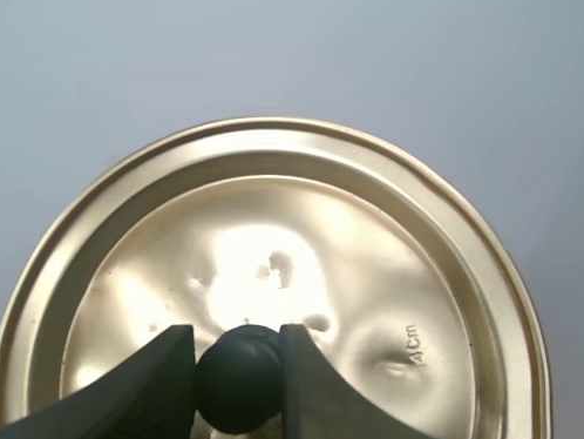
Question: What depth would a depth sensor at the camera report for the gold lid @ (373, 256) in centimeters? No need to be exact.
Answer: The gold lid @ (373, 256) sits 14 cm from the camera.

Question: From where this photo was taken, how far away is the surface at (386, 323) in centimeters? No need to be exact.
Answer: Relative to the camera, the surface at (386, 323) sits at a depth of 14 cm.

Question: between the surface at (39, 44) and the surface at (450, 153) which is further from camera
Answer: Ranking the surface at (39, 44) and the surface at (450, 153) by depth, the farther comes out as the surface at (450, 153).

Question: Which sits in front relative to the camera, the surface at (330, 400) or the surface at (541, 264)?
Answer: Weighing the surface at (330, 400) against the surface at (541, 264) for camera distance, the nearer is the surface at (330, 400).

Question: distance camera the surface at (534, 134)
Measure in centimeters. No need to be exact.
Answer: By my estimate, the surface at (534, 134) is 44 cm from the camera.

Question: Please give distance of the gold lid @ (373, 256) from the surface at (534, 134). Measure in centimeters. No need to be exact.
Answer: A string stretched from the gold lid @ (373, 256) to the surface at (534, 134) would measure 38 cm.

Question: depth from camera for the surface at (167, 184)
Measure in centimeters. No need to be exact.
Answer: Seen from the camera, the surface at (167, 184) lies at a depth of 15 cm.

